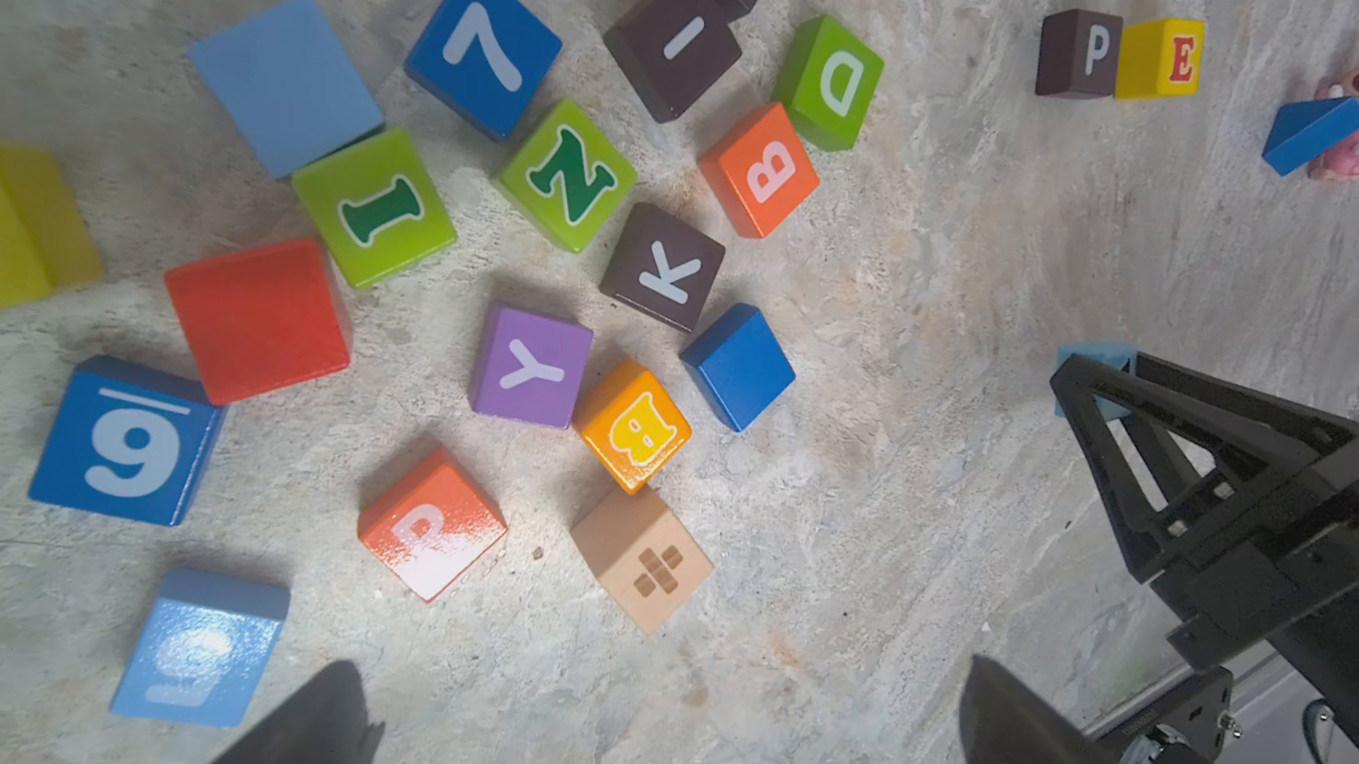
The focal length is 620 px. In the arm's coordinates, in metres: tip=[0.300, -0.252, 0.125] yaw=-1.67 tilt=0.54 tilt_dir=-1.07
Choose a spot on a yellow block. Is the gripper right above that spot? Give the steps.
Yellow block: at (1164, 43)
Going straight down, the gripper lands at: (509, 442)
Offset right in the image: about 0.274 m
Offset up in the image: about 0.132 m
Image right, in the arm's axes = (cos(yaw), sin(yaw)) = (cos(-1.67), sin(-1.67)) = (-0.099, -0.995)
Image up, in the arm's axes = (-sin(yaw), cos(yaw)) = (0.995, -0.099)
Move = offset right * image right + offset up * image up = 0.274 * (-0.099, -0.995) + 0.132 * (0.995, -0.099) = (0.104, -0.286) m
New position = tip + move = (0.300, -0.252) + (0.104, -0.286) = (0.404, -0.538) m
Length of the move = sqrt(0.104^2 + (-0.286)^2) = 0.304 m
Lined up (within 0.02 m)? 0.304 >= 0.02, so no
